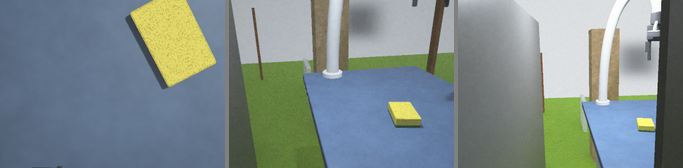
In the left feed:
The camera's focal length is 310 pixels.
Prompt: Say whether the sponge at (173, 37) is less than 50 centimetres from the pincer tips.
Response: yes

